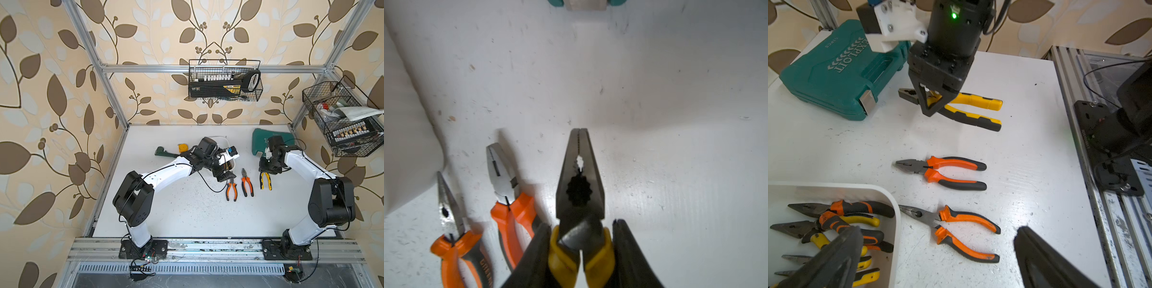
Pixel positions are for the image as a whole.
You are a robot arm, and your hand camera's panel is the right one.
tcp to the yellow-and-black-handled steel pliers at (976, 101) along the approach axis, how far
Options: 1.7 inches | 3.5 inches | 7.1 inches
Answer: 7.1 inches
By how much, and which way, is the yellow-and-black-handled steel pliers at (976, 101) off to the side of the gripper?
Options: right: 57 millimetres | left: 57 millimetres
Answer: right: 57 millimetres
